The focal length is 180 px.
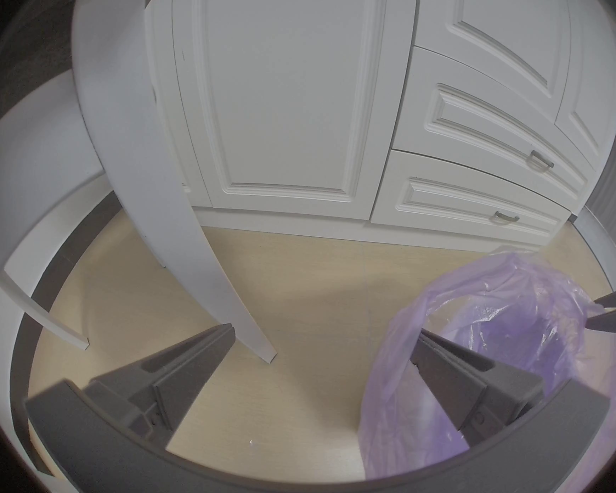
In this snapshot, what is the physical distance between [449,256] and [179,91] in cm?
77.9

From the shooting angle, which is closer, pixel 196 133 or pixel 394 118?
pixel 394 118

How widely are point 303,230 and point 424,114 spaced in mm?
377

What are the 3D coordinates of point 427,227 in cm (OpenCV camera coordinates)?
(30.5, -4.7, 41.2)

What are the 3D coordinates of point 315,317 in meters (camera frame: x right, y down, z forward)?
(0.015, 0.142, 0.359)

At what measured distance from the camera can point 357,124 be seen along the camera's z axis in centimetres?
27.1

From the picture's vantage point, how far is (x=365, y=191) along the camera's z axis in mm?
369

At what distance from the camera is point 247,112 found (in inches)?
10.77

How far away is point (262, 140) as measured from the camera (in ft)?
1.02

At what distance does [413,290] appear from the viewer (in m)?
0.40

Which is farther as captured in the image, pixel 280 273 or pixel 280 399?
pixel 280 273

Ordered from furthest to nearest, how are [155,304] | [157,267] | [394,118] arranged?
1. [157,267]
2. [155,304]
3. [394,118]

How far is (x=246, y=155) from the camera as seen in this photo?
337 mm

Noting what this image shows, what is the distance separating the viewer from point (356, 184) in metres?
0.36

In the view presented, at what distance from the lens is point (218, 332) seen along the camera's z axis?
8.6 centimetres

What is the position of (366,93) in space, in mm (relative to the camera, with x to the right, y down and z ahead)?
(91, -244, 229)

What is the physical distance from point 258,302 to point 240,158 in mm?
303

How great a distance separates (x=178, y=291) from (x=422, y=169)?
602 mm

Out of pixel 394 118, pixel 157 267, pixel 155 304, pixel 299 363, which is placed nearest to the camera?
pixel 394 118

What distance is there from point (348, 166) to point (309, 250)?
230 mm

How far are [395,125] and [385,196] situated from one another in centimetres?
15.2

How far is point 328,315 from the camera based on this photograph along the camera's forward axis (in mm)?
362

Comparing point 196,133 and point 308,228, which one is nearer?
point 196,133
